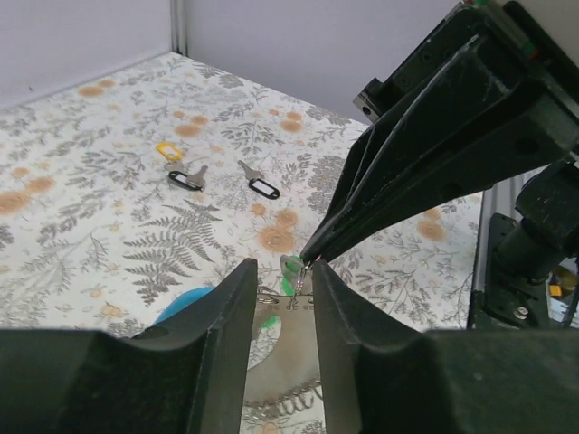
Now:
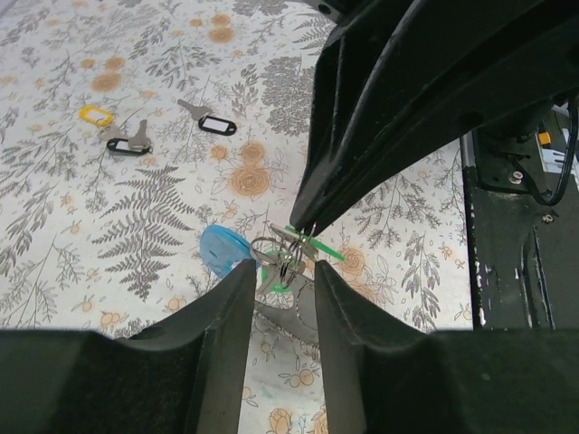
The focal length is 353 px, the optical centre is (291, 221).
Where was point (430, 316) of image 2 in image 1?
hidden
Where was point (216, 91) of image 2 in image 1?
[272, 164]
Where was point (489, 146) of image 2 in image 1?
[500, 278]
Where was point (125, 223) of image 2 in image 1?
[157, 237]
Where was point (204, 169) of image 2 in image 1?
[240, 218]
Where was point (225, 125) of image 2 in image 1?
[271, 190]
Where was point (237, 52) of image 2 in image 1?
[299, 142]
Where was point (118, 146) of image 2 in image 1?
[177, 178]
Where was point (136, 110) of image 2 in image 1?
[202, 157]
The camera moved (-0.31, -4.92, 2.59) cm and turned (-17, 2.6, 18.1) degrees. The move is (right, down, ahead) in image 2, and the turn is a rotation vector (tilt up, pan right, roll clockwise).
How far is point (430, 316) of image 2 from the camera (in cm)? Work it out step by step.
In image 1: hidden, so can't triangulate
Depth ≈ 31.3 cm
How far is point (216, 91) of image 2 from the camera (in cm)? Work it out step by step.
In image 1: (272, 164)
Lens distortion: small
With the camera's turn undone = (272, 164) rotated by (17, -2.6, -18.1) degrees = (217, 62)
Shift in y = 62 − 91 = -29 px
Pixels from centre = 62 − 221 = -159 px
Depth = (focal length × move down − pixels from centre × move ahead) ÷ shift = (353 × (-4.92) − (-159) × 2.59) ÷ (-29) = (-1736.76 − (-411.81)) ÷ (-29) = -1324.95 ÷ (-29) = 45.7 cm
